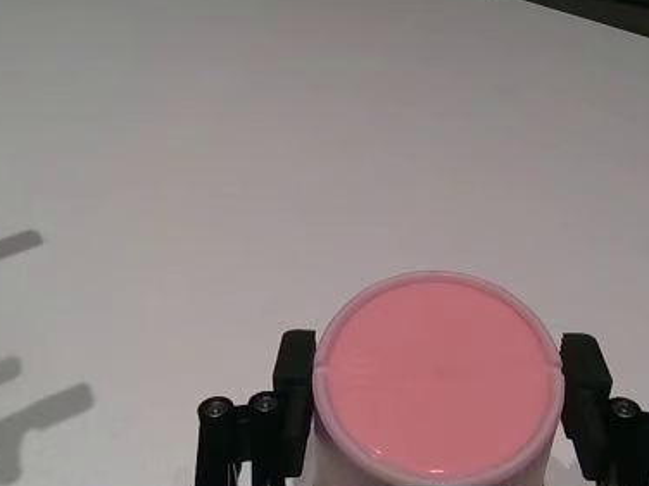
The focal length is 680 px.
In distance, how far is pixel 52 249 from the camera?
281 mm

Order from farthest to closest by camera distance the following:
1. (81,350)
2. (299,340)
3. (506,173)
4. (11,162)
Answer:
(11,162) → (506,173) → (81,350) → (299,340)

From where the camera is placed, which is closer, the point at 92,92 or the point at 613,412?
the point at 613,412

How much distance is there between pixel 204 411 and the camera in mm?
142

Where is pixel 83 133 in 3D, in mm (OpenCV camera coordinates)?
(-110, -50, 326)

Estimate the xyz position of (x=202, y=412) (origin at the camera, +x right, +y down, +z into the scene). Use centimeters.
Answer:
(-2.5, 3.5, 14.1)

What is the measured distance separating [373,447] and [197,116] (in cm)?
23.2

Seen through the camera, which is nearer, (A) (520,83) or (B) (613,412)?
(B) (613,412)

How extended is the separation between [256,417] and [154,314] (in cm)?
12.6

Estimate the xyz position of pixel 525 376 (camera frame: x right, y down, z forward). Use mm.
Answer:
(42, 28, 136)

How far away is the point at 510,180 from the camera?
0.29m

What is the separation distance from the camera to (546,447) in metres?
0.13

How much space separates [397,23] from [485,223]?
14.9 cm

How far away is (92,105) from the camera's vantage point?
0.34 metres

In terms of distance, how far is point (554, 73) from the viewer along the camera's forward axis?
13.27 inches

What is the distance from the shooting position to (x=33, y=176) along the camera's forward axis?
0.31 metres

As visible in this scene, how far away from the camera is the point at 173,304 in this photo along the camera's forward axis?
0.26 m

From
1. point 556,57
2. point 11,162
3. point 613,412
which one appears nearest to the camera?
point 613,412

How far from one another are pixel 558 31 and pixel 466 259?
16.9 cm

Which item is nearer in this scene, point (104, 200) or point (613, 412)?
point (613, 412)

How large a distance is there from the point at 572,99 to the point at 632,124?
0.03 m

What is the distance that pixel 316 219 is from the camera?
28.3 cm

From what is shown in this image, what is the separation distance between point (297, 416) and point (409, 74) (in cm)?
23.7
